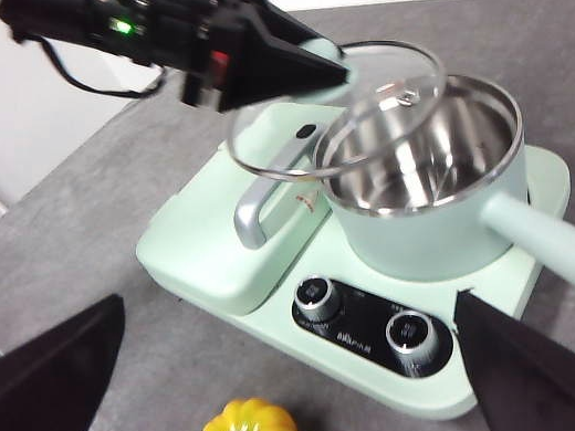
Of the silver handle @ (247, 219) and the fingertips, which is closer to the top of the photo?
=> the silver handle @ (247, 219)
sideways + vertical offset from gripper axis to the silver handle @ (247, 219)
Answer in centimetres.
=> left by 3.6; down by 10.5
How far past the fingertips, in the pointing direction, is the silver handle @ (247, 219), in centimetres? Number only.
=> 28.2
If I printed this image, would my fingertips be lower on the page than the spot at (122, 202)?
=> yes
